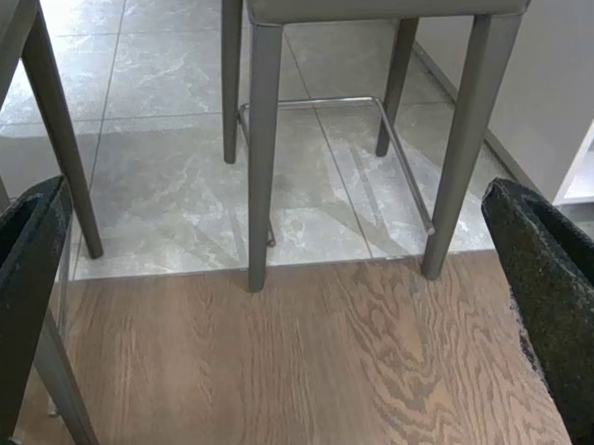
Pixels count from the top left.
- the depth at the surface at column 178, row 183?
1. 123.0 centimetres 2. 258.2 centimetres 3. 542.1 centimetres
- 1
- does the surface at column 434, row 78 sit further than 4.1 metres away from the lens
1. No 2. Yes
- 1
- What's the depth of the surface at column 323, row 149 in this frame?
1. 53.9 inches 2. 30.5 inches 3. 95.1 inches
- 1
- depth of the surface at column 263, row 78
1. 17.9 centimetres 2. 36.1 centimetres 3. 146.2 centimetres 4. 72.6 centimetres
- 4
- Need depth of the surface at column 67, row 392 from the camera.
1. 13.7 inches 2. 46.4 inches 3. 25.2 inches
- 3
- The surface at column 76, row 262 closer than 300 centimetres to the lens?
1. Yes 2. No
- 1
